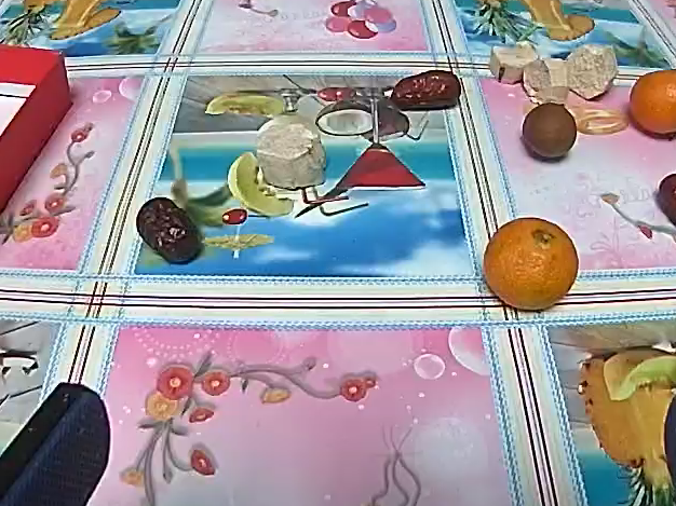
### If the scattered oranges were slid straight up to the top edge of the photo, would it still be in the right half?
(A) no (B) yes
B

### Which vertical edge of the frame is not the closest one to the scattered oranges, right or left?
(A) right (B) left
B

